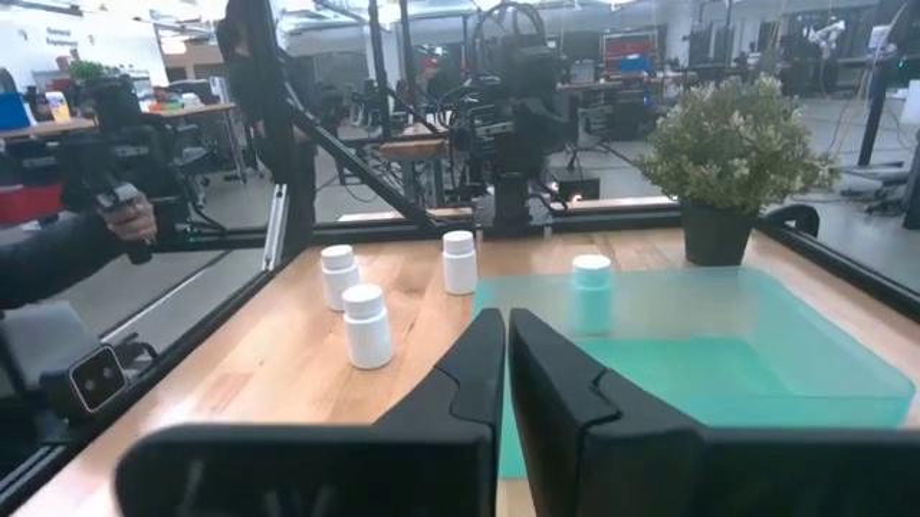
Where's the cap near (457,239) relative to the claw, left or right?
left
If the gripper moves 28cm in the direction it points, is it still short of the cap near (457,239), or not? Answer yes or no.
yes
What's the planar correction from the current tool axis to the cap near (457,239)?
1.3cm to the left; 11.5cm down
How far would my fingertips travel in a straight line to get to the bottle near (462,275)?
roughly 44.9cm
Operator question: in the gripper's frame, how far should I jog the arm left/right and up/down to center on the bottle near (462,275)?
0.8cm to the left; 15.8cm down
